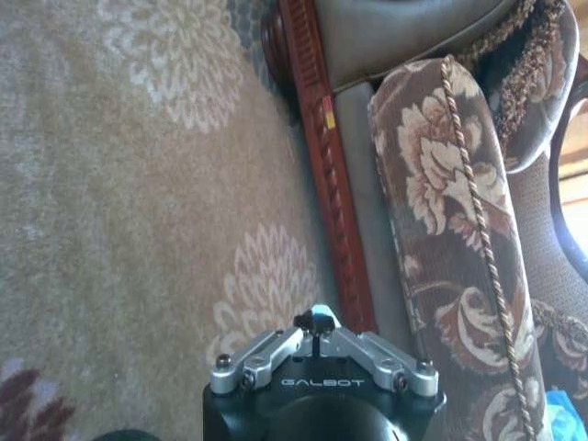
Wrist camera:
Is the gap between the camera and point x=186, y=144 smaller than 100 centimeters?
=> yes
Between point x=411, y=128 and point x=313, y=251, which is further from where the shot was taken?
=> point x=313, y=251
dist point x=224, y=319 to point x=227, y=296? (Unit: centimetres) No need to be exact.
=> 3
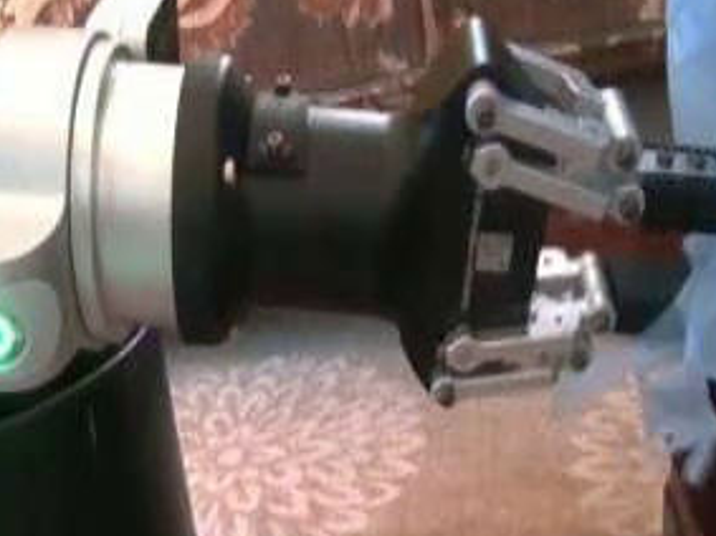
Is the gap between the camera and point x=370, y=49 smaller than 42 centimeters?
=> no
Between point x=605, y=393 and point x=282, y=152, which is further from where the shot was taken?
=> point x=605, y=393
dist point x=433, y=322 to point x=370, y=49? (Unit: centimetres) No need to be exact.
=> 65
